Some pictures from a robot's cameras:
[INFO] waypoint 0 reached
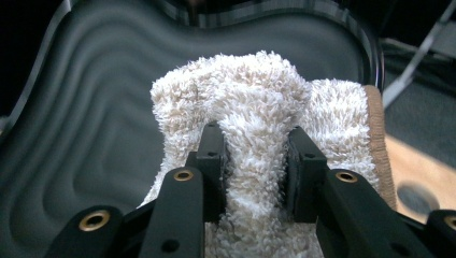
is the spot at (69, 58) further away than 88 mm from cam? Yes.
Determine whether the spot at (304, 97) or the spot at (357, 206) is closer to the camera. spot at (357, 206)
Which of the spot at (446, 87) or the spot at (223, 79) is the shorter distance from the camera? spot at (223, 79)
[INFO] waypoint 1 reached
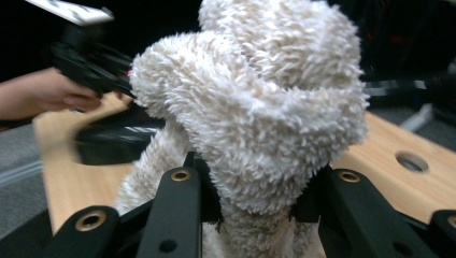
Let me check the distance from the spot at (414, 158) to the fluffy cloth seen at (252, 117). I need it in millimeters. 482
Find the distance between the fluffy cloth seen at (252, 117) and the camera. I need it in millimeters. 61
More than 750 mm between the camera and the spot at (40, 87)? No.
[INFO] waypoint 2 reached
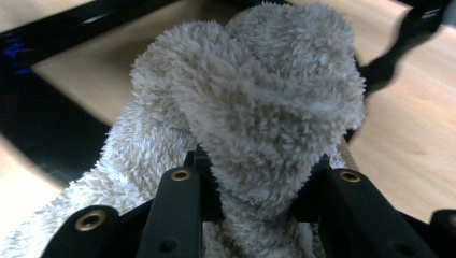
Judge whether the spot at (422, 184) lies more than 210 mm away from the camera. No.
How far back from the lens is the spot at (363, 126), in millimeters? 171
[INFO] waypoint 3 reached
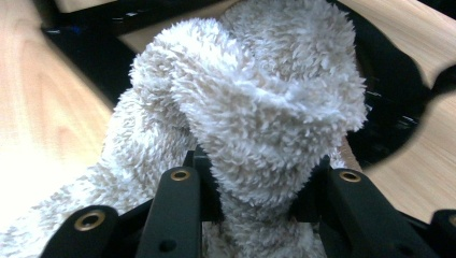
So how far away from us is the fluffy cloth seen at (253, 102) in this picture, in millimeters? 68
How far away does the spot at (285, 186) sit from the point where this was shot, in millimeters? 73
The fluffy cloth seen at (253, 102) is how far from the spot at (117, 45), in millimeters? 142
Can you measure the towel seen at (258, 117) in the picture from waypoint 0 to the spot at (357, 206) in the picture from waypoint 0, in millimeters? 47
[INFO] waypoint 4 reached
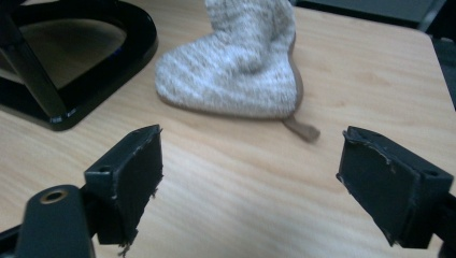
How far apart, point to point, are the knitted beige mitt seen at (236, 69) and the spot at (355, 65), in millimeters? 184
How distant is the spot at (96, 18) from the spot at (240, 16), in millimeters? 263
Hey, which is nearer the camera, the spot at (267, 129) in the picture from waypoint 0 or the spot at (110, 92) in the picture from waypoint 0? spot at (267, 129) in the picture from waypoint 0
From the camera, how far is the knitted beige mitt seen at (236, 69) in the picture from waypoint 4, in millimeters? 201
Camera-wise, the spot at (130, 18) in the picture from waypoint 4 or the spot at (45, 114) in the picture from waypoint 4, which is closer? spot at (45, 114) in the picture from waypoint 4
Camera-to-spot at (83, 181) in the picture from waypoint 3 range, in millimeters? 90
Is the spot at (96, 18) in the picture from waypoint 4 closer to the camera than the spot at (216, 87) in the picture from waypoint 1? No.
